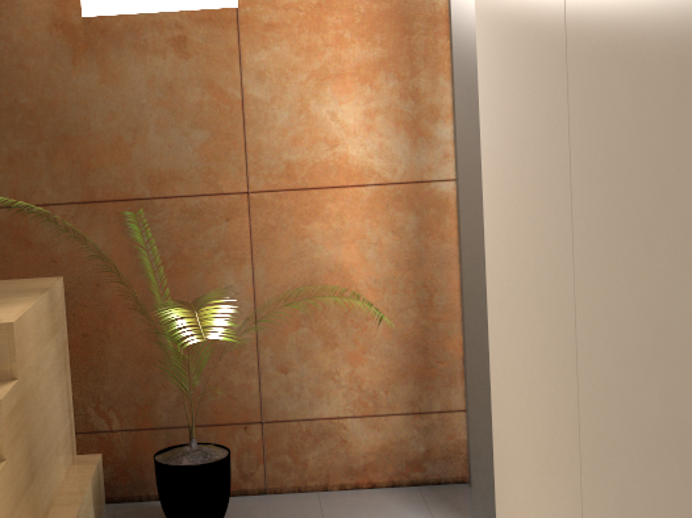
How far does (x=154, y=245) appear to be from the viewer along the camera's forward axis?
4512mm

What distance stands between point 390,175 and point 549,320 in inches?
87.2

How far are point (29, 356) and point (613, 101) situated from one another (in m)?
2.41

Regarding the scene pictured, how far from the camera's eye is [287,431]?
4.65 metres

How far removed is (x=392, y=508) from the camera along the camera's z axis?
177 inches

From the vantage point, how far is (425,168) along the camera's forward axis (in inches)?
180

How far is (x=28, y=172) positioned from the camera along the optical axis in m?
4.43

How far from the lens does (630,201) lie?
73.0 inches

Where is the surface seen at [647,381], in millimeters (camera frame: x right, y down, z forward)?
(456, 186, 1835)

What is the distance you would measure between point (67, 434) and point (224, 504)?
2.19 ft

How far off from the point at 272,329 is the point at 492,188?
1908mm

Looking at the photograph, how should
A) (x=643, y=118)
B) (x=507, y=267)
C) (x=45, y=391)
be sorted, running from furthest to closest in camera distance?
1. (x=45, y=391)
2. (x=507, y=267)
3. (x=643, y=118)

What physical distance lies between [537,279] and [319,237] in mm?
2155

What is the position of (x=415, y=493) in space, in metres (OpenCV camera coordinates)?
(0.27, 0.92, 4.64)

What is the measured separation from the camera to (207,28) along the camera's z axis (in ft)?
14.5

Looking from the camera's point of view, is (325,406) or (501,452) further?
(325,406)

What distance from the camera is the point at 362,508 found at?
177 inches

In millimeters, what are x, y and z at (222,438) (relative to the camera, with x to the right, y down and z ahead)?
(-490, 714, 4635)

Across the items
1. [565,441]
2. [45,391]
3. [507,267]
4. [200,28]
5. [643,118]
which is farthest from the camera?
[200,28]

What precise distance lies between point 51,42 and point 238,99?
0.75 metres

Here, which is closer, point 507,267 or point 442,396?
point 507,267

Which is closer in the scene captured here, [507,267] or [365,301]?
[507,267]

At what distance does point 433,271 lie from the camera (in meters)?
4.62
